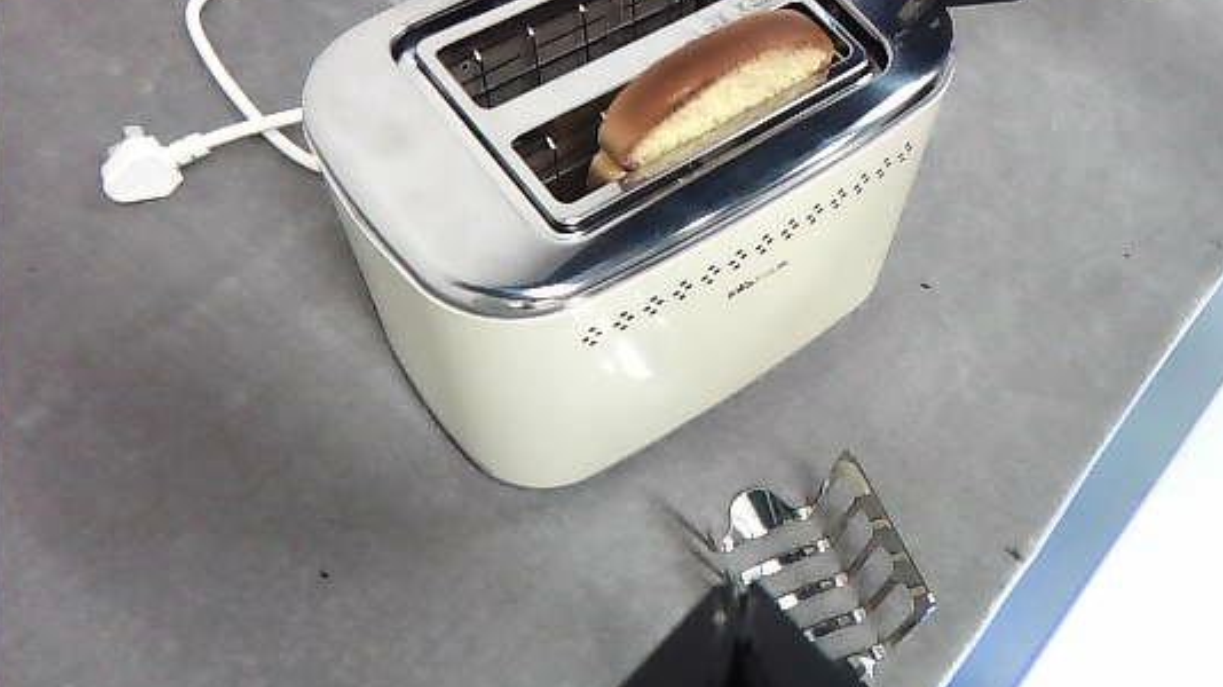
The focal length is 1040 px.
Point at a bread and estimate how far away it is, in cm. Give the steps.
Position in the image: (736, 72)
Edge pixels: (678, 50), (720, 132)
Apparent size = √((720 - 678)² + (132 - 50)²) = 92 px
Actual size ≈ 3.7 cm
Distance from the camera = focal length · actual size / apparent size = 1040 · 3.7 / 92 = 41.8 cm
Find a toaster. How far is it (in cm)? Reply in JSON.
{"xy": [564, 319], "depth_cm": 36.4}
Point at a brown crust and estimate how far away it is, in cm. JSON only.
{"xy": [665, 85], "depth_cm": 39.2}
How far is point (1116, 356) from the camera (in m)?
0.58
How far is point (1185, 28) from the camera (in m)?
0.71
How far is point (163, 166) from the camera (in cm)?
55.8
